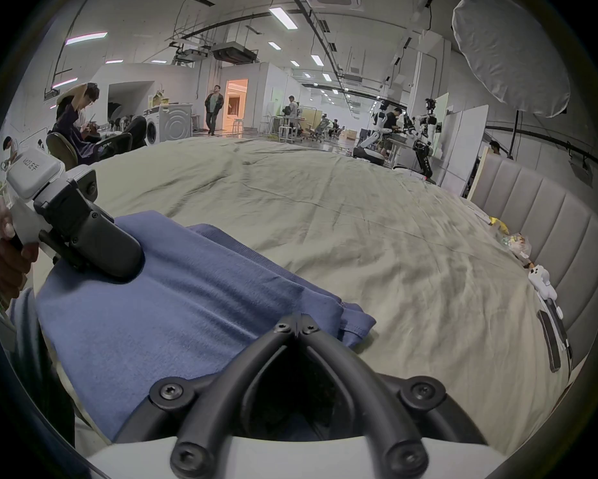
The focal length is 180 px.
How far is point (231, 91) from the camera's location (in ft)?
17.32

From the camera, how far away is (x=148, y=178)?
1.033 ft

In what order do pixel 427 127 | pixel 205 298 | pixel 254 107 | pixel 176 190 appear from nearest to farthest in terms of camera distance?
pixel 205 298 < pixel 176 190 < pixel 427 127 < pixel 254 107

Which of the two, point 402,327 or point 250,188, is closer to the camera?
point 402,327

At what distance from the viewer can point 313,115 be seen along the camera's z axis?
544.8 centimetres

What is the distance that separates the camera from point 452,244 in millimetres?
284

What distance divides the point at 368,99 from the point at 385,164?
3.54 m

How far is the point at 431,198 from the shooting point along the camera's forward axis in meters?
0.55

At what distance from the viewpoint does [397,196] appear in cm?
45.1

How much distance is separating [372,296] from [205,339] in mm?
148

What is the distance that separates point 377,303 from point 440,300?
91 millimetres

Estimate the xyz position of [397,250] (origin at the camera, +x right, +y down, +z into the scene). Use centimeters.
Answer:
(13.8, 1.5, 23.4)

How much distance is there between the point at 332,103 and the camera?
541.6 centimetres

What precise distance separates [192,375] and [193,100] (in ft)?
27.05

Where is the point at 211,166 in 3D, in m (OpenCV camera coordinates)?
(-0.220, -0.184, 0.406)

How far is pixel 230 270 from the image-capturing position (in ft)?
0.45

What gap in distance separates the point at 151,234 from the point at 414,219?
1.451ft

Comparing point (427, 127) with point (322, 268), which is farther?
point (427, 127)

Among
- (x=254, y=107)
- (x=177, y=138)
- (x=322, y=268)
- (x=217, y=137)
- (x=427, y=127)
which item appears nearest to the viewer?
(x=322, y=268)

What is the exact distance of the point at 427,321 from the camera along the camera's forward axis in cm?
14.0

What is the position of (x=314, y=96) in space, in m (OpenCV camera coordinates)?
(0.568, -5.302, 5.435)

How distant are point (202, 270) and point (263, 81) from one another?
7.55 m

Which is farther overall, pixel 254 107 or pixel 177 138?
pixel 254 107
